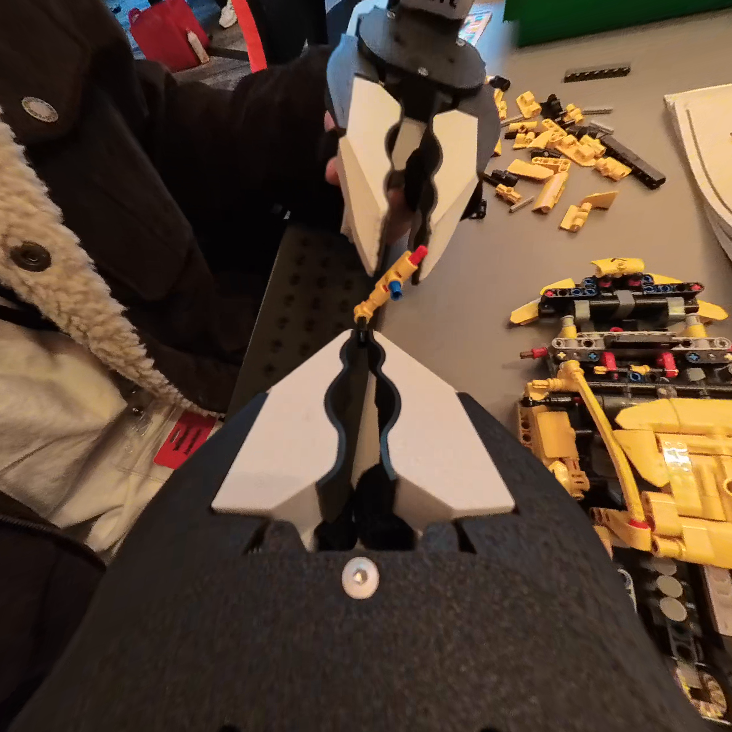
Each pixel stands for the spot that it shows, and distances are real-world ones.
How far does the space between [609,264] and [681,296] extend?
46mm

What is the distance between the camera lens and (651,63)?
0.969 feet

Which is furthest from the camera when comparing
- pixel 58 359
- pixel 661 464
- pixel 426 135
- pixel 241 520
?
pixel 58 359

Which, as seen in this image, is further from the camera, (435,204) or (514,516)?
(435,204)

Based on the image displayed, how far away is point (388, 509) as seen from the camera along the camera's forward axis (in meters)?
0.199

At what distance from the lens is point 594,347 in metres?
0.185

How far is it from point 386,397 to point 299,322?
6.54 inches

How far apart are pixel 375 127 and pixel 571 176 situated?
22.2cm

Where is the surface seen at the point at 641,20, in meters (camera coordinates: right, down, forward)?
(0.282, -0.354, 0.314)

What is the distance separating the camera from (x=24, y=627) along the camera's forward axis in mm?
161

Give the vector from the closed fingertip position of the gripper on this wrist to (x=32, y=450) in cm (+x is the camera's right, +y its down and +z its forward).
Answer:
(-20.7, 6.8, 3.9)

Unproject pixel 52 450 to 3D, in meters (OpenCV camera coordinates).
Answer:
(-0.204, 0.055, 0.200)

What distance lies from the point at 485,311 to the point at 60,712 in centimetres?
25.7

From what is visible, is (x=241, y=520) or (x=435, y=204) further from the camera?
(x=435, y=204)

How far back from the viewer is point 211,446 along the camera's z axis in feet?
0.255

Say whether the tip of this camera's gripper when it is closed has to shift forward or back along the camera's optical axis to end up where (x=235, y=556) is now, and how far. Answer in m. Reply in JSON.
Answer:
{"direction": "back", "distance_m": 0.096}

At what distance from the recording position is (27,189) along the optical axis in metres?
0.142

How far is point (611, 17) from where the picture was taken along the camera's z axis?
0.316 m

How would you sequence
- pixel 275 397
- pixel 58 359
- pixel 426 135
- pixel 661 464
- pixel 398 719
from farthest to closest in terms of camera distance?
pixel 58 359, pixel 426 135, pixel 661 464, pixel 275 397, pixel 398 719

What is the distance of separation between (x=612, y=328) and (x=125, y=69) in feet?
1.204

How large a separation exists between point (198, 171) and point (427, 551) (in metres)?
0.331

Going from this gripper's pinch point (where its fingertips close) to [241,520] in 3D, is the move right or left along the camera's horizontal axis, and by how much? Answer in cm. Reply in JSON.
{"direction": "left", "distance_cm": 2.4}

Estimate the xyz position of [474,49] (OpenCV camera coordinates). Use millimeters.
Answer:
(61, -179, 174)

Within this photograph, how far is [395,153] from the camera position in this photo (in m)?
0.180

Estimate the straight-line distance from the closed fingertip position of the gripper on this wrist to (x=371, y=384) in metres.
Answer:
0.093

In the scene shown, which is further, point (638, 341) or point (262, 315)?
point (262, 315)

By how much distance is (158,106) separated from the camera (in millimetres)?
248
